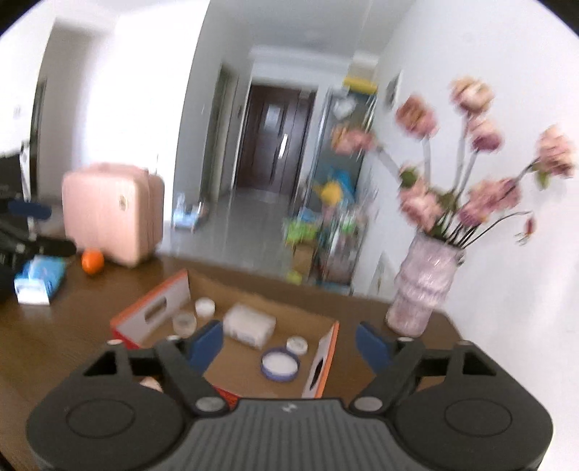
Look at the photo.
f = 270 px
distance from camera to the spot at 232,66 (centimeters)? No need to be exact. 306 cm
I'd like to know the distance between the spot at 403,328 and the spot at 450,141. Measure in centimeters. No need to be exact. 82 cm
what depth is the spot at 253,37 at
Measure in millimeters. 2964 mm
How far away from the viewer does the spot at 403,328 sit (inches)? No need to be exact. 23 in
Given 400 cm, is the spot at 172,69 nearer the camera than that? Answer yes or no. yes
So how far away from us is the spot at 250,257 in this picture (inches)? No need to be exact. 104 in
